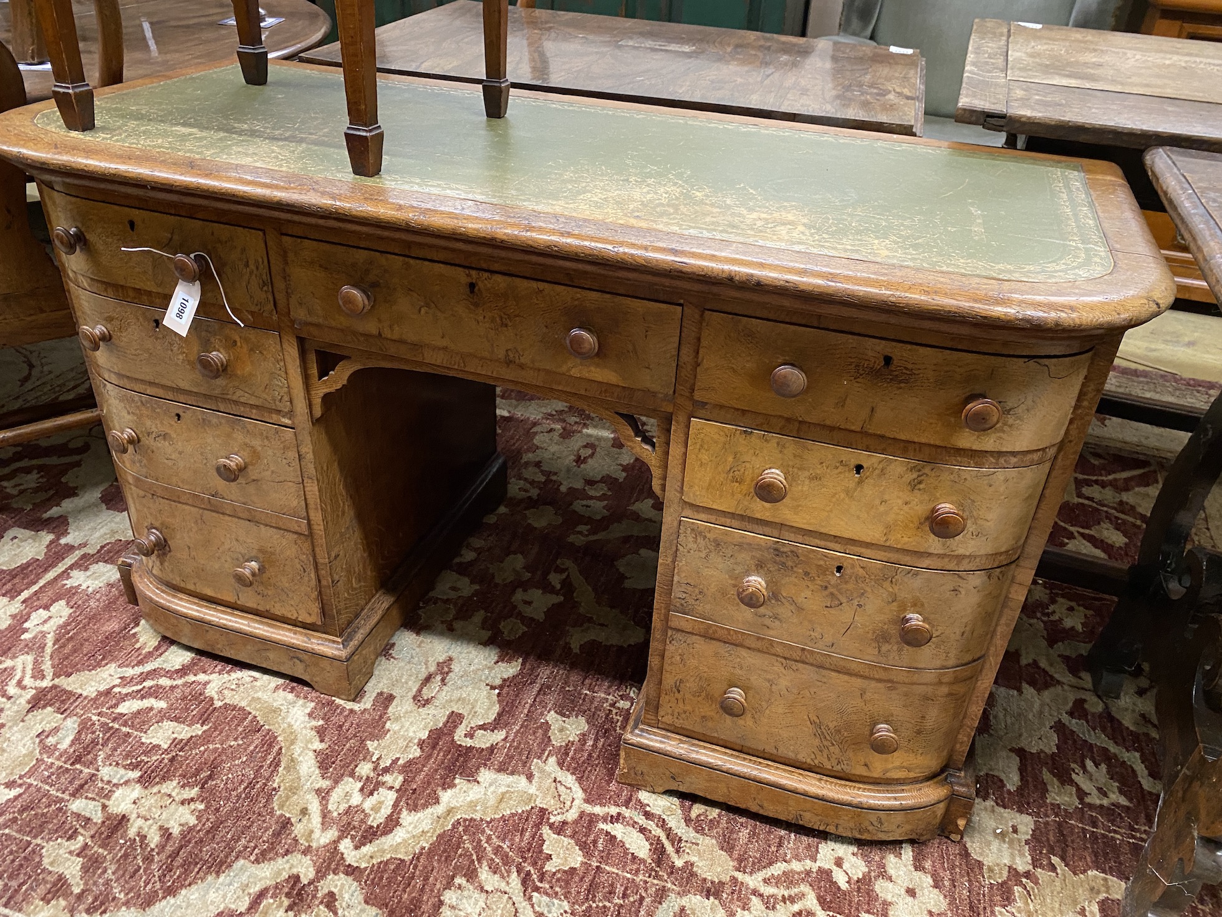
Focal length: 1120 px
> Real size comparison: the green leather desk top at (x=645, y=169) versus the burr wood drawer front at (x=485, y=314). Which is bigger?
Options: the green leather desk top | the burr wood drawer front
the green leather desk top
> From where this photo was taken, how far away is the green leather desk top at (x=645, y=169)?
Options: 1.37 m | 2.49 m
1.37 m
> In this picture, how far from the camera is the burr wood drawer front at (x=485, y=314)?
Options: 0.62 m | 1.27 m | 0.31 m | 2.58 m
1.27 m
